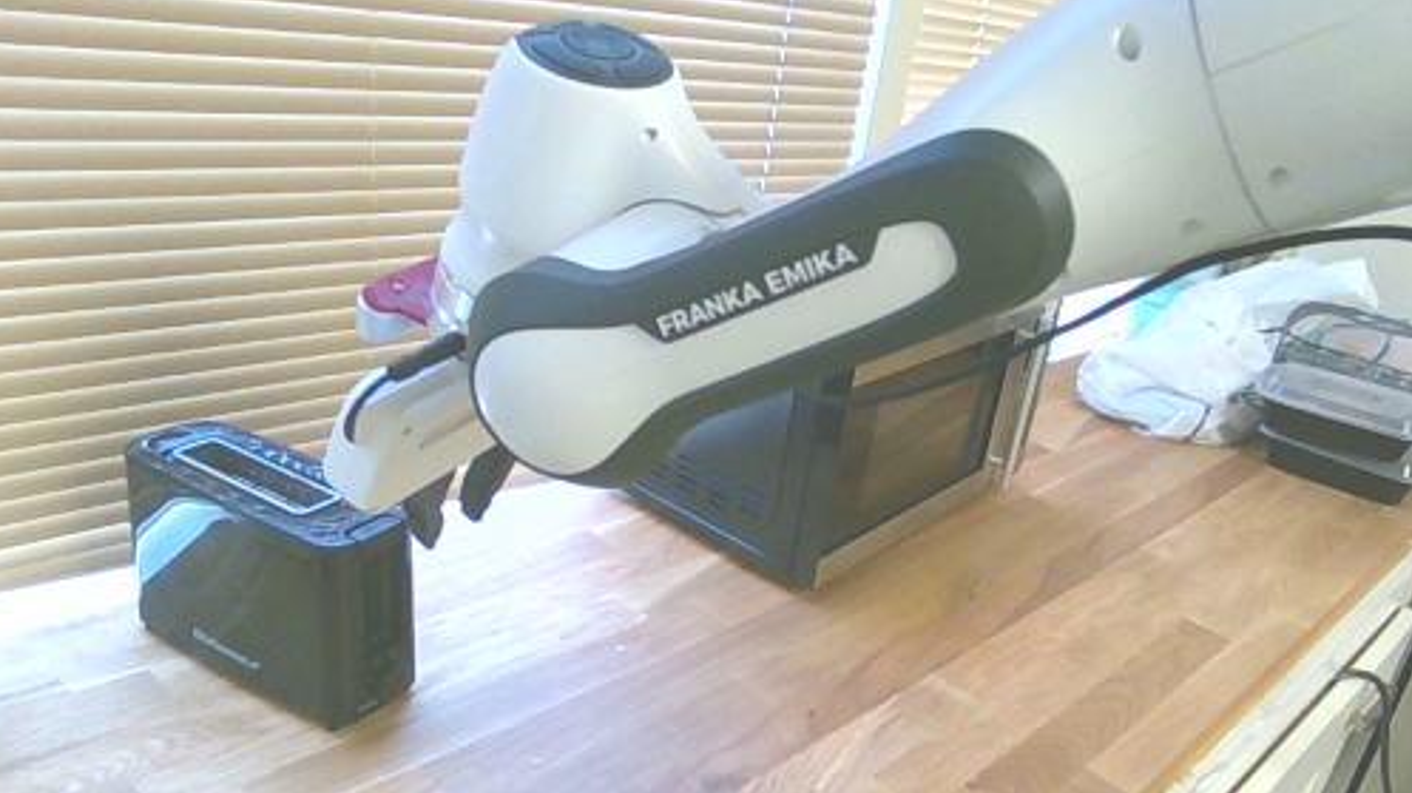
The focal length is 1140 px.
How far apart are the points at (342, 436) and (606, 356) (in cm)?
21.1
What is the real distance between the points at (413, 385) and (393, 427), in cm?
2.5
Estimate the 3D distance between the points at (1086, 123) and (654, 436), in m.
0.192
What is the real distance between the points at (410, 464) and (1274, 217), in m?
0.423
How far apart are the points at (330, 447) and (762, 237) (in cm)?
29.9
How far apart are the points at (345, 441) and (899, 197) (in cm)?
33.5
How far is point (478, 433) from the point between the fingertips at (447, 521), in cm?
12.3
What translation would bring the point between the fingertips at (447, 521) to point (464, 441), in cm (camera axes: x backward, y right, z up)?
10.8, 4.1, 4.8
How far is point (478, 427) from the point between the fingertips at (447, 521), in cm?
12.9
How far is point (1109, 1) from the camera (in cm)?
36.1
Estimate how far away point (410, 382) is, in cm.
56.2
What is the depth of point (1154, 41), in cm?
34.9
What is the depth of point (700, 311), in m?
0.406
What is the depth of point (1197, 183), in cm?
35.8
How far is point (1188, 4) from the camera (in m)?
0.344
